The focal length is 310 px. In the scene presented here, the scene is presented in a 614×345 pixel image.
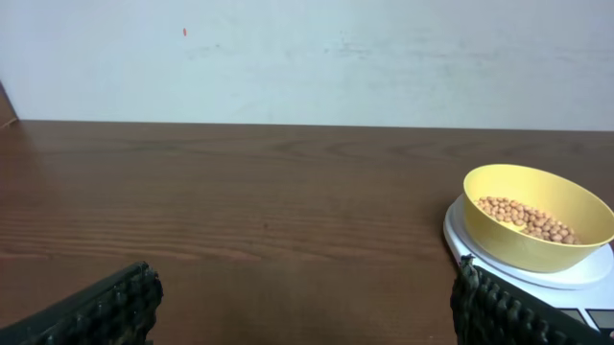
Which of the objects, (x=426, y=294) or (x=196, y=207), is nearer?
(x=426, y=294)

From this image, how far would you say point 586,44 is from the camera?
54.4cm

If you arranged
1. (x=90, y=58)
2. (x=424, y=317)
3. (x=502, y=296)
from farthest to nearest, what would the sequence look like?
(x=90, y=58) > (x=424, y=317) > (x=502, y=296)

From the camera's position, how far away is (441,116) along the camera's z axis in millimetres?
613

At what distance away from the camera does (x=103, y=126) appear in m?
0.581

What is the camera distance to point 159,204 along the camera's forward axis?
38.6 cm

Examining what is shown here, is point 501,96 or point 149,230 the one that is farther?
point 501,96

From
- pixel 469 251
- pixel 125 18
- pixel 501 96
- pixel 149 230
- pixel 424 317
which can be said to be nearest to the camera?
pixel 424 317

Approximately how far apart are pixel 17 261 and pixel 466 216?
1.447 ft

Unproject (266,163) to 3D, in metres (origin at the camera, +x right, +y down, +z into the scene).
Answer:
(-0.066, -0.015, 0.482)

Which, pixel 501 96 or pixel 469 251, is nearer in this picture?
pixel 469 251

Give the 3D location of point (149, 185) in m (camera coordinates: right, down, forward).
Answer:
(-0.217, 0.017, 0.420)

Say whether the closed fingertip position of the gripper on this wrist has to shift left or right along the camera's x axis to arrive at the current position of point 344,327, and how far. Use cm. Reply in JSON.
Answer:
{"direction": "right", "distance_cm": 3.0}

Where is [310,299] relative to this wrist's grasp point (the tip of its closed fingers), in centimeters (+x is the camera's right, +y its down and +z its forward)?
(0.2, 7.9, 18.3)

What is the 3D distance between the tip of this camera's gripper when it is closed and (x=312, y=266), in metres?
0.223

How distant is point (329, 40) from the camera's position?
0.538 meters

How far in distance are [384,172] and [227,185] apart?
22.9 cm

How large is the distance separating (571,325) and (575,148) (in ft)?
2.210

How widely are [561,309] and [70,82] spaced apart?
772 mm

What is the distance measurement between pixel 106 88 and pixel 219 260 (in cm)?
46.1

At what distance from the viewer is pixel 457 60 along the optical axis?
1.827 feet

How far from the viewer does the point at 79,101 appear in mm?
587

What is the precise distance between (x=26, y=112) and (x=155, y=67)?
11.18 inches

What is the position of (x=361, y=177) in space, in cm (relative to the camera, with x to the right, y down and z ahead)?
(7.6, 0.7, 45.5)

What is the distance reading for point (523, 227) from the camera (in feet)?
0.969

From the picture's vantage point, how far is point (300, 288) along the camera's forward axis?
0.288m

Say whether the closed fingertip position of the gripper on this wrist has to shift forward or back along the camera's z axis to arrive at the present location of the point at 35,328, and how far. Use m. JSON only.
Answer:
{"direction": "back", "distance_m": 0.037}
